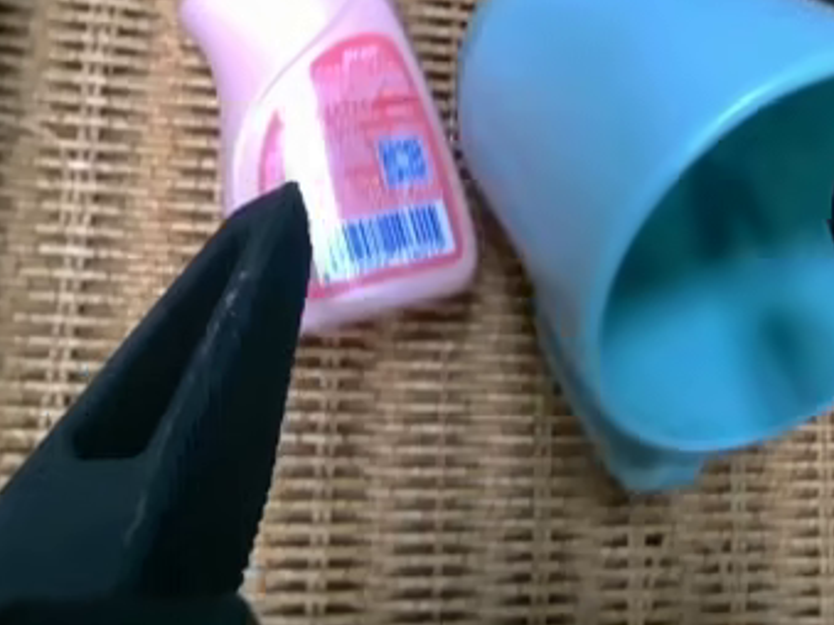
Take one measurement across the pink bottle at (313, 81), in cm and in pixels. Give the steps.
True size ~ 4.4 cm
Edge pixels: (222, 111), (410, 51)
Size in pixels = sqrt((410 - 222)**2 + (111 - 51)**2) = 197 px
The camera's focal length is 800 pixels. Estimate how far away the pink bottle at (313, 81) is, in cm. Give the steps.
Depth = focal length * true size / size in pixels = 800 * 4.4 / 197 = 17.9 cm
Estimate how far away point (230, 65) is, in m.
0.178
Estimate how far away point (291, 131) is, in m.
0.173
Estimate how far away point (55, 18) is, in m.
0.195
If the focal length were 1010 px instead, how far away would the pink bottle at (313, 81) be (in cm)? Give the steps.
Depth = focal length * true size / size in pixels = 1010 * 4.4 / 197 = 22.6 cm
